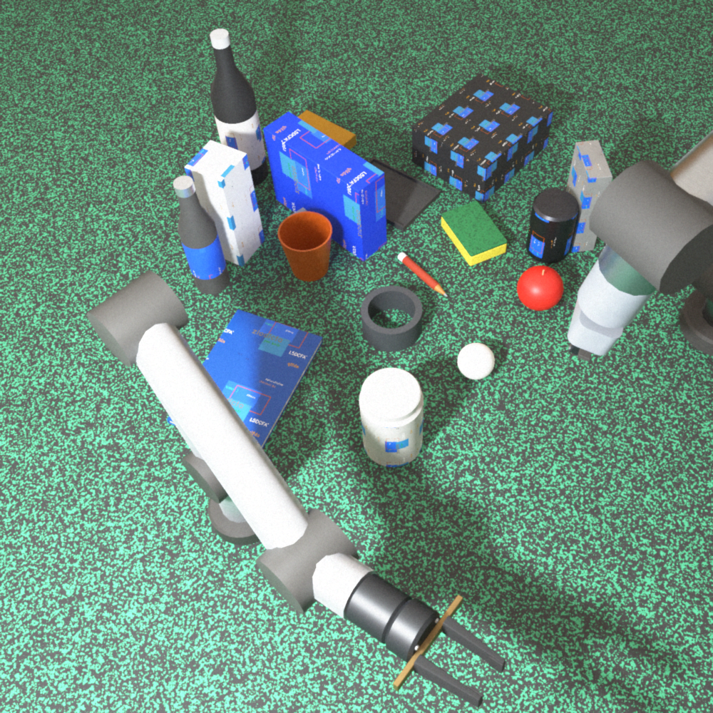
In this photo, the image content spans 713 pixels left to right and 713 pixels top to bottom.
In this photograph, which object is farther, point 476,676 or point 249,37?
point 249,37

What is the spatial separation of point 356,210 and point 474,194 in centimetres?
27.3

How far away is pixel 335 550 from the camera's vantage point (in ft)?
2.817

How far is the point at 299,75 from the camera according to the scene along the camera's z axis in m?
1.766

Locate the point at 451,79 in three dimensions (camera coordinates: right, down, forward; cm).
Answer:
(19.7, -57.3, 173.1)

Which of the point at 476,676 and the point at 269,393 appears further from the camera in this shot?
the point at 269,393

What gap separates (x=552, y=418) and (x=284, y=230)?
1.759 feet

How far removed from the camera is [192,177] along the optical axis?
52.62 inches

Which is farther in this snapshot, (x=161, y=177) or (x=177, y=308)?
(x=161, y=177)

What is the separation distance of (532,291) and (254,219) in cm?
48.7

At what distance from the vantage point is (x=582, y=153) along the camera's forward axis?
1.338 meters

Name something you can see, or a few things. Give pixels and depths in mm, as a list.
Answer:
- book [260, 368]: 1330 mm

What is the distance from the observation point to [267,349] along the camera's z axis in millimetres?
1351

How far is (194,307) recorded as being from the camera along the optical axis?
4.667ft

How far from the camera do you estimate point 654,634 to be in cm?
107.4

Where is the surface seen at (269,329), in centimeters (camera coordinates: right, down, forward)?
(-14.3, -4.4, 137.3)

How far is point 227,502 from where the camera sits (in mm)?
1104

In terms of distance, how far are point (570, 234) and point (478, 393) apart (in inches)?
12.60
